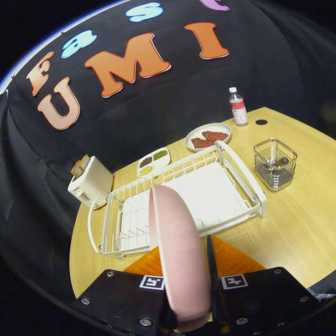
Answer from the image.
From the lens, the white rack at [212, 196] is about 377 millimetres away.
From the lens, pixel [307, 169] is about 280 millimetres away.
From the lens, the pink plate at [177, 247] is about 78 millimetres away.
